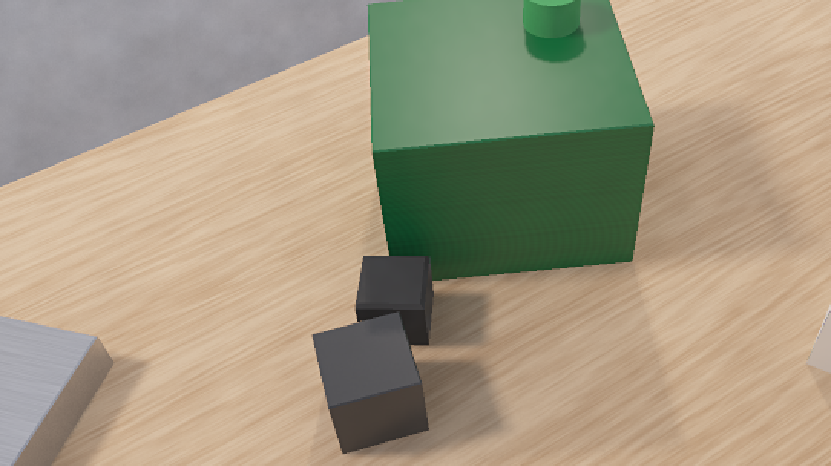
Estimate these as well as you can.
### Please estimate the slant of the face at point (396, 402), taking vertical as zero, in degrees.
0

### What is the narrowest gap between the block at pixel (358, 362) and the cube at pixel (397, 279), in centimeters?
0.5

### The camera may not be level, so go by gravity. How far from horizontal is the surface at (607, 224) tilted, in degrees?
90

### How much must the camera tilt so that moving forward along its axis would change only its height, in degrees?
43

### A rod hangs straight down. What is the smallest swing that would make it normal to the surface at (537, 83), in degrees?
0

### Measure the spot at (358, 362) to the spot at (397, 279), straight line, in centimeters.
3.6

